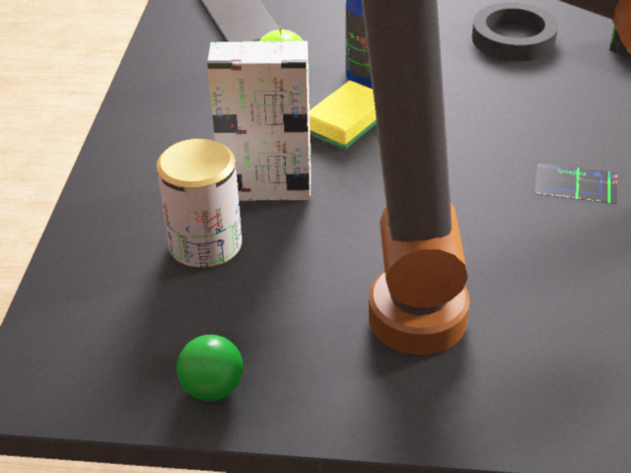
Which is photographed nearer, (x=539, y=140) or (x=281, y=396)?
(x=281, y=396)

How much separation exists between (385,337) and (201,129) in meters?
0.397

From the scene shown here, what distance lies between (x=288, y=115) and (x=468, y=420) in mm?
353

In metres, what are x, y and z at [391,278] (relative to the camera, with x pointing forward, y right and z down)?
(0.877, 0.065, 0.036)

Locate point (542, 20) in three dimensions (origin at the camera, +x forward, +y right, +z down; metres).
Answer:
(1.333, 0.294, -0.280)

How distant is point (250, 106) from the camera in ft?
3.355

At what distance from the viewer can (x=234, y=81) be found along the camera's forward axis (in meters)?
1.003

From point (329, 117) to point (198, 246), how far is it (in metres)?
0.256

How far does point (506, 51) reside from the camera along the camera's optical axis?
4.250 ft

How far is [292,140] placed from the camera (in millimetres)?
1049

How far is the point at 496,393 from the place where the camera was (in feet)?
2.951

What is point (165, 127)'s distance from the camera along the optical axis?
120.6 cm

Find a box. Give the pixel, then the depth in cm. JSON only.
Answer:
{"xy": [263, 115], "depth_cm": 103.0}

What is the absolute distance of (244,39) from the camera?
4.382ft

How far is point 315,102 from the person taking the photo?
48.80 inches

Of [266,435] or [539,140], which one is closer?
[266,435]

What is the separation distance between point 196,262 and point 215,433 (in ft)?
0.668
